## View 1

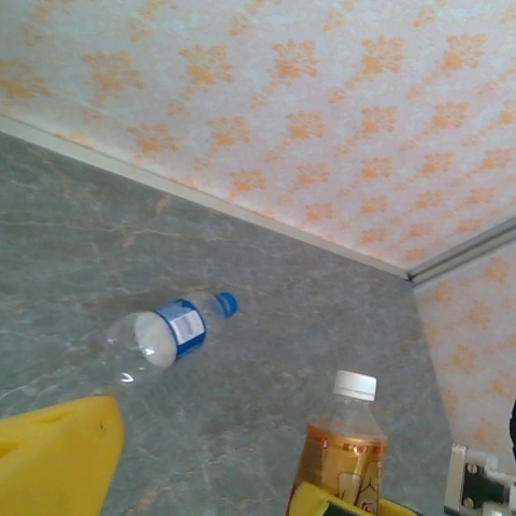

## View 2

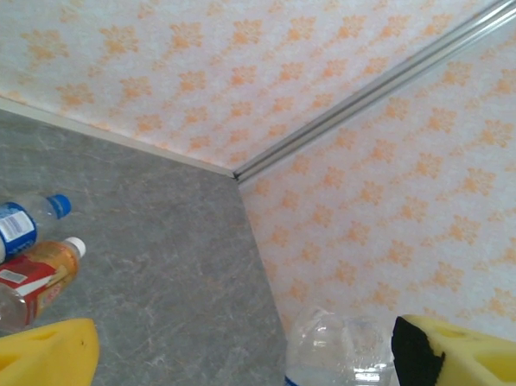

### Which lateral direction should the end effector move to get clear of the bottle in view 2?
right

